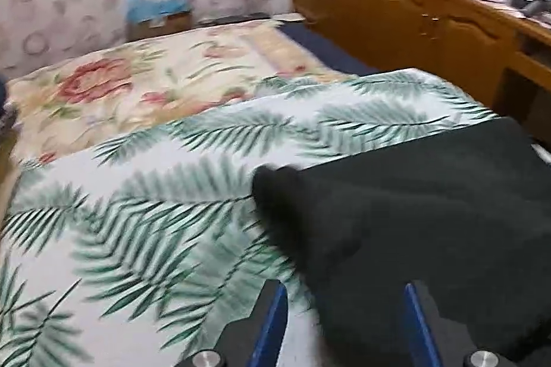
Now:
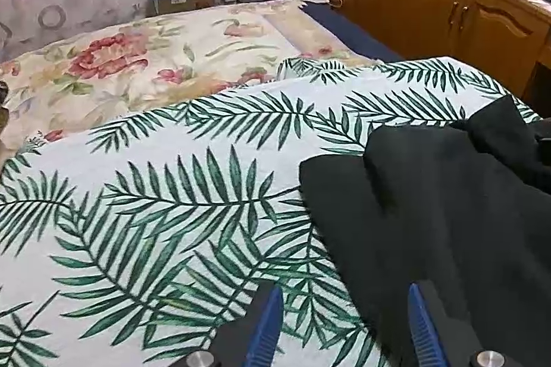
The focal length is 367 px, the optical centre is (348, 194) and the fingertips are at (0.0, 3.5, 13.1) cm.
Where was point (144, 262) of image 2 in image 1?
[154, 251]
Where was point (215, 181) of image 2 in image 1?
[210, 184]
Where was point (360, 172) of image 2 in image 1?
[341, 177]
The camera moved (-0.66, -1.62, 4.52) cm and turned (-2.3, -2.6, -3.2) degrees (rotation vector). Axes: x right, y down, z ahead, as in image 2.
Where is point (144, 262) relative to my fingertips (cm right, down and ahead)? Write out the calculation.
Same point in image 1: (154, 251)
Lens distortion: too large to triangulate
Estimated depth ~ 18.3 cm
Right of the camera ~ -11.6 cm
Down from the camera ~ 3.9 cm
Offset = (right, down, depth) - fingertips = (-11.6, 3.9, 18.3) - (0.0, 3.5, 13.1) = (-11.6, 0.4, 5.2) cm
Between the fingers? no
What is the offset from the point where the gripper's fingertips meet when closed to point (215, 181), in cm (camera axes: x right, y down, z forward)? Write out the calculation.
Same point in image 1: (210, 184)
Lens distortion: small
With the camera's turn undone = (210, 184) rotated by (2.3, 2.6, 3.2) degrees = (230, 162)
Shift in y = 162 - 181 = -19 px
Pixels from centre = 162 - 194 = -32 px
Depth = (focal length * move down - pixels from centre * move ahead) / shift = (367 * (-1.62) - (-32) * 4.52) / (-19) = (-594.54 - (-144.64)) / (-19) = -449.9 / (-19) = 23.7 cm
Right of the camera ~ -9.0 cm
Down from the camera ~ -0.9 cm
Offset = (right, down, depth) - fingertips = (-9.0, -0.9, 23.7) - (0.0, 3.5, 13.1) = (-9.0, -4.4, 10.6) cm
Between the fingers? no
